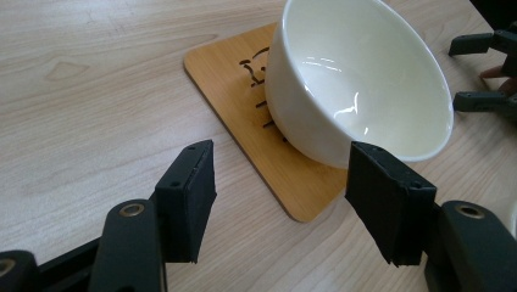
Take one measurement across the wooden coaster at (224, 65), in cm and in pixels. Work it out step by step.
True size ≈ 14.4 cm
Opposite edges: (226, 39), (313, 218)
Size in the image = √((313 - 226)² + (218 - 39)²) = 199 px
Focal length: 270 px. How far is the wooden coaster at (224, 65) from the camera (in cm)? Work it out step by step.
Distance = focal length · true size / size in the image = 270 · 14.4 / 199 = 19.5 cm
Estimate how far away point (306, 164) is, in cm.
18.5
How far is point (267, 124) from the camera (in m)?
0.184
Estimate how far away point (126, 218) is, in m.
0.065
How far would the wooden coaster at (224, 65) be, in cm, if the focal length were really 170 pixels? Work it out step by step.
Distance = focal length · true size / size in the image = 170 · 14.4 / 199 = 12.3 cm
